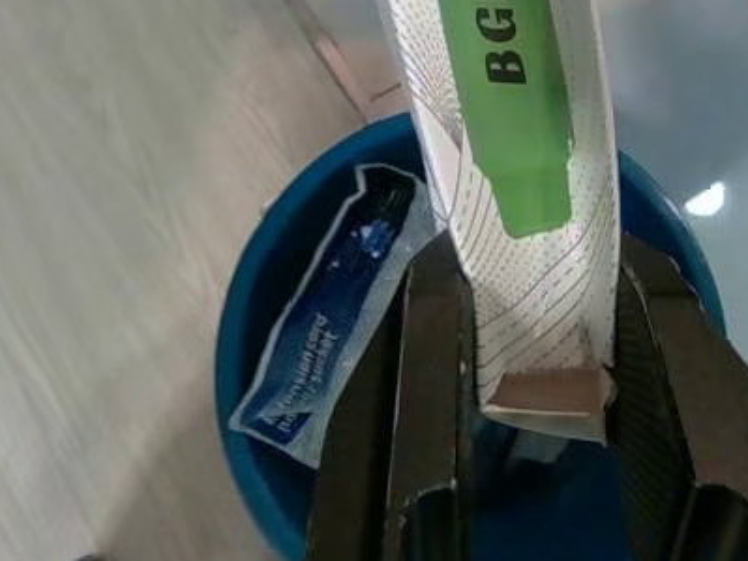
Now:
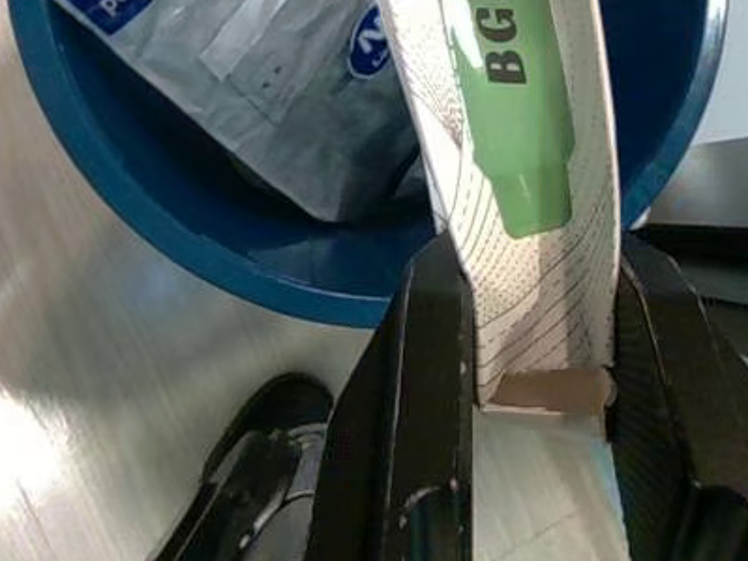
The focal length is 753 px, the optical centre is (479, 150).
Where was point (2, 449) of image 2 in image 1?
out of view
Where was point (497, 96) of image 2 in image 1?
moved
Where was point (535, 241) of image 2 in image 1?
moved
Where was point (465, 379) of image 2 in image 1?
on the gripper
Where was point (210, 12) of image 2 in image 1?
hidden
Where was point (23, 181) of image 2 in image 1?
[201, 515]
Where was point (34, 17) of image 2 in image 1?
[240, 453]
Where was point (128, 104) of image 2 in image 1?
[299, 485]
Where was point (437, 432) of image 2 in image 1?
on the gripper
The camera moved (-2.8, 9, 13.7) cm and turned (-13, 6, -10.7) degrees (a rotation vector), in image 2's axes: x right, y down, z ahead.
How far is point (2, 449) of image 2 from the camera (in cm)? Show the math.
In image 1: out of view, so can't triangulate
Estimated depth ≈ 51.7 cm
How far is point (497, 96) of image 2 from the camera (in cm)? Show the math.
In image 1: it moved, so can't triangulate
Estimated depth ≈ 10.3 cm
